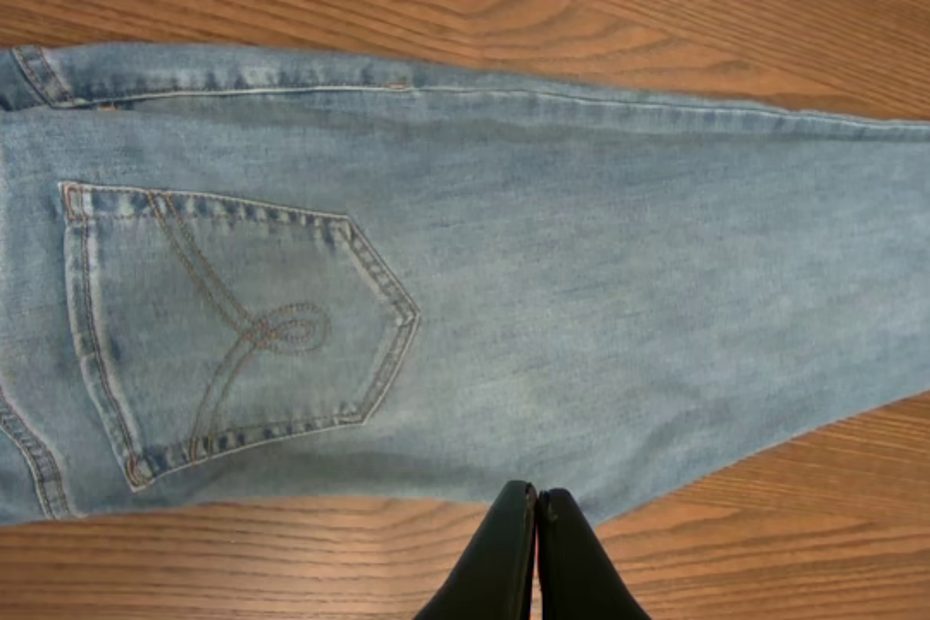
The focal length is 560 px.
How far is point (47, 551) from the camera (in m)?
0.275
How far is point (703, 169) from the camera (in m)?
0.347
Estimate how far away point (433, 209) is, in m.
0.309
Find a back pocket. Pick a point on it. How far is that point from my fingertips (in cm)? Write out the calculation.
Where the fingertips would meet: at (534, 509), depth ≈ 9.5 cm
Back pocket: at (229, 328), depth ≈ 28.8 cm
Forward = object depth - fingertip depth = 28.8 - 9.5 = 19.3 cm
Right of the fingertips ≈ -16.0 cm
Down from the fingertips ≈ -2.5 cm
Straight-line distance = sqrt(forward^2 + right^2 + down^2) = sqrt(19.3^2 + (-16.0)^2 + (-2.5)^2) = 25.2 cm
